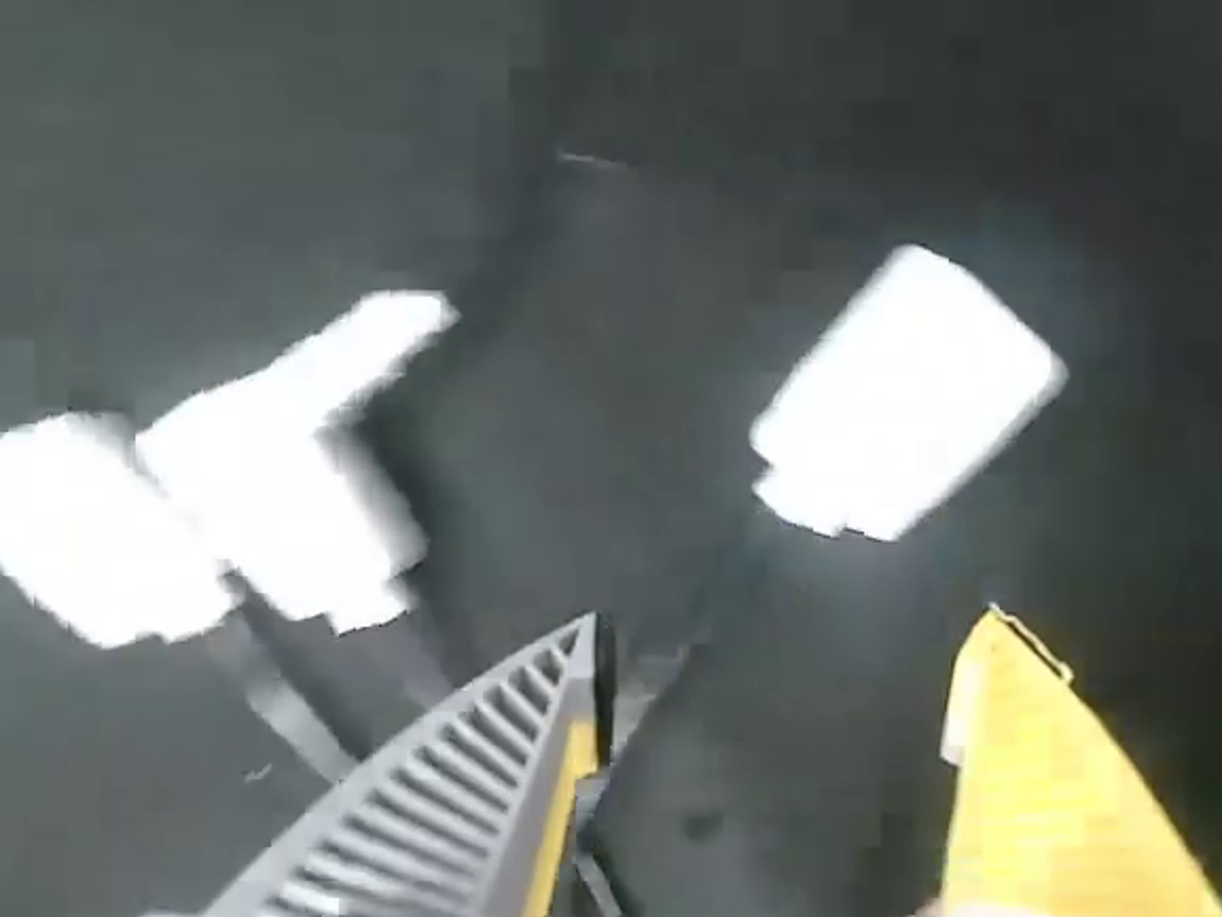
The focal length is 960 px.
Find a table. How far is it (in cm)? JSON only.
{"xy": [1187, 255], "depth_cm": 19.0}
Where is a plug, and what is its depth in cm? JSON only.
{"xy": [278, 477], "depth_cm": 19.9}
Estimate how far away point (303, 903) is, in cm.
8.1
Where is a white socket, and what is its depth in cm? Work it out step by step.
Location: (909, 390)
Edge pixels: (786, 520), (999, 297)
Size in pixels = sqrt((999 - 786)**2 + (520 - 297)**2) = 308 px
Real size ~ 6.2 cm
Distance from the camera = focal length * real size / size in pixels = 960 * 6.2 / 308 = 19.3 cm
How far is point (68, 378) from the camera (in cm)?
23.5
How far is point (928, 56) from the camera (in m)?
0.192
